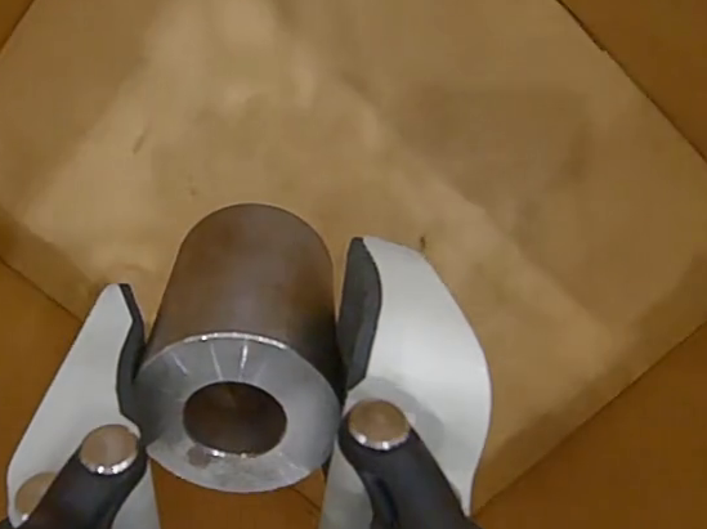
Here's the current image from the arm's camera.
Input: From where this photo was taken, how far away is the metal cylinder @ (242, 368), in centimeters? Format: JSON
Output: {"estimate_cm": 10.1}
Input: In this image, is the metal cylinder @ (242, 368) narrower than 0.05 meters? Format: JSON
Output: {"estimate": true}
